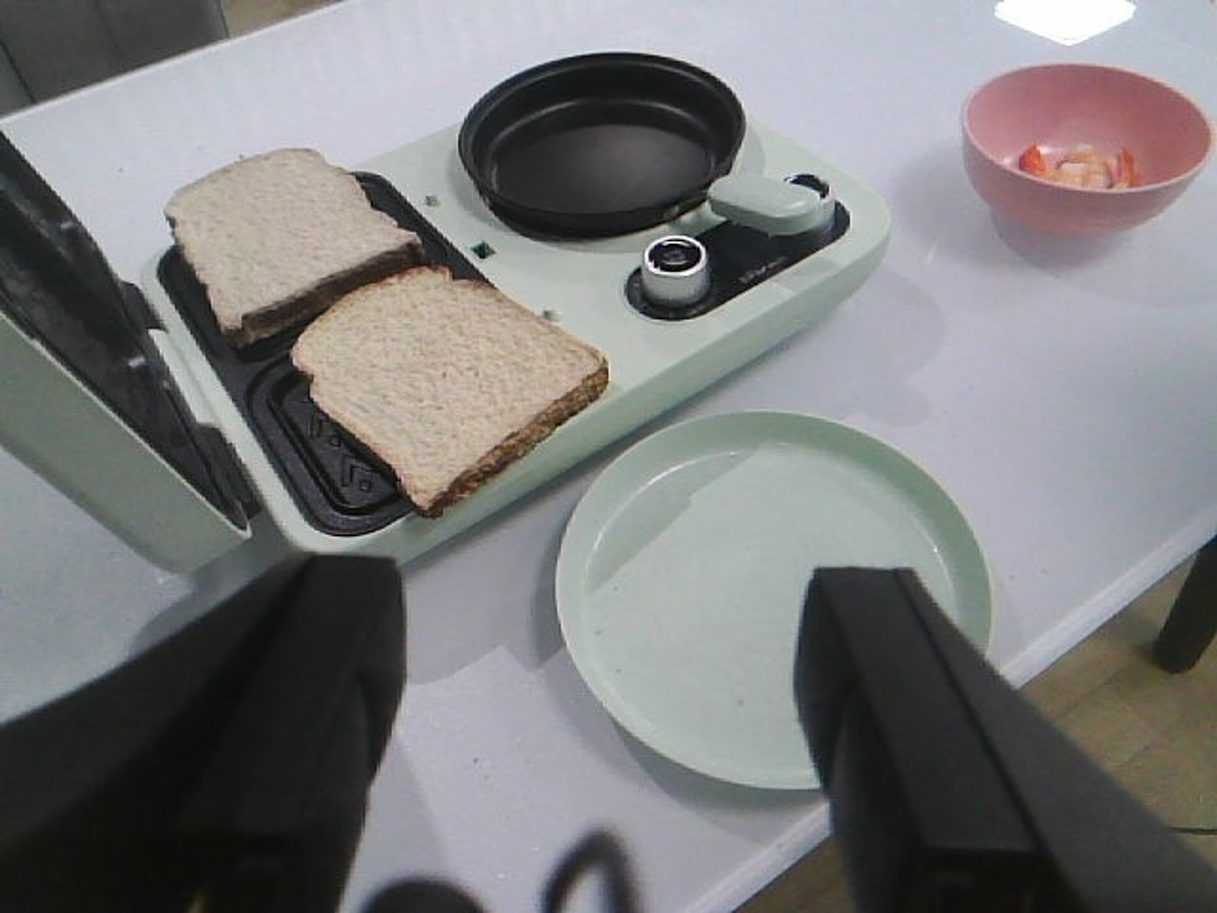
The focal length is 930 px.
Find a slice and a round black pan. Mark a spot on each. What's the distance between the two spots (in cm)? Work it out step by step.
Slice: pixel (445, 375), depth: about 42.9 cm
Round black pan: pixel (594, 143), depth: about 57.4 cm
Gap across the image: about 16.2 cm
Depth gap = 57.4 - 42.9 = 14.5 cm
Total distance = sqrt(gap across the image^2 + depth gap^2) = sqrt(16.2^2 + 14.5^2) = 21.7 cm
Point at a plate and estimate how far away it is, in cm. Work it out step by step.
Pixel: (695, 543)
Opposite edges: (607, 710), (913, 462)
Span in the image = sqrt((913 - 607)^2 + (710 - 462)^2) = 394 px
True span: about 18.1 cm
Depth = focal length * true span / span in the image = 930 * 18.1 / 394 = 42.7 cm
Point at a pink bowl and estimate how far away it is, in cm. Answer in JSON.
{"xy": [1062, 105], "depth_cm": 58.7}
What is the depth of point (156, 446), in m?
0.318
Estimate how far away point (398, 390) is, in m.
0.425
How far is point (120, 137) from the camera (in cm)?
72.8
